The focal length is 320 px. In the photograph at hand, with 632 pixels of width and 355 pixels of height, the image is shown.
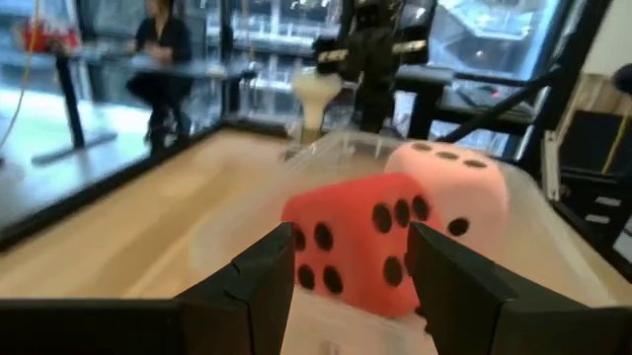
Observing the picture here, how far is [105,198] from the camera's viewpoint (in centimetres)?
47.1

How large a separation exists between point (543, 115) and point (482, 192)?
2.066 ft

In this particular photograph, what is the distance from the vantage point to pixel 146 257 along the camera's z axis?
37.2 cm

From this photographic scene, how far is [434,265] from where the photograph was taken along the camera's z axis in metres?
0.085

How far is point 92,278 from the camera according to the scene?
13.15 inches

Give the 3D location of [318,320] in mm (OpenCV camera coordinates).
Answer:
(0, 65, 149)

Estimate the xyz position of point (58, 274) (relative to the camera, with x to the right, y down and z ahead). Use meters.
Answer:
(-0.272, 0.097, 0.332)

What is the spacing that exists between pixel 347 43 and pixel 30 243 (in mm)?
521

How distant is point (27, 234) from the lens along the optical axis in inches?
14.55

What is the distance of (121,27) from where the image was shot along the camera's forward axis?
9.699 ft

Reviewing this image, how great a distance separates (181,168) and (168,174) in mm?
33

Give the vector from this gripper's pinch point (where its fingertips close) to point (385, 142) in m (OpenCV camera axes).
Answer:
(0.065, -0.064, 0.251)

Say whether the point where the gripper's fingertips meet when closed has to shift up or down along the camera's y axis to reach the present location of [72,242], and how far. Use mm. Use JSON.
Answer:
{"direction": "down", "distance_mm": 53}

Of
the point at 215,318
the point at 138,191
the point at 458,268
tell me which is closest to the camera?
the point at 215,318

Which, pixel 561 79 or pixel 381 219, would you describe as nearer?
pixel 381 219

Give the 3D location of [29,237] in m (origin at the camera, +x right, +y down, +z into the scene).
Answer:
(-0.341, 0.065, 0.373)

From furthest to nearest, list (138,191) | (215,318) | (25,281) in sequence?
(138,191) → (25,281) → (215,318)

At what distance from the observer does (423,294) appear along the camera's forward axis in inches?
3.64

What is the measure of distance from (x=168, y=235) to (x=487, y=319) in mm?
426

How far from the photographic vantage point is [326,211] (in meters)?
0.171

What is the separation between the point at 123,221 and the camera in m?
0.429

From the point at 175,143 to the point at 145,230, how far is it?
323 millimetres

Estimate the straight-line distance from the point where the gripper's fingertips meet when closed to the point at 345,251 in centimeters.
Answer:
5.9

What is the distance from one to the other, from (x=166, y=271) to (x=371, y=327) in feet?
0.958

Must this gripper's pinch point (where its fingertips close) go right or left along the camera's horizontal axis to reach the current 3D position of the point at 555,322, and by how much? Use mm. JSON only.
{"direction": "right", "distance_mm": 25}

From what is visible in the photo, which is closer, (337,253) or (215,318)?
(215,318)

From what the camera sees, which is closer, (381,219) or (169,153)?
(381,219)
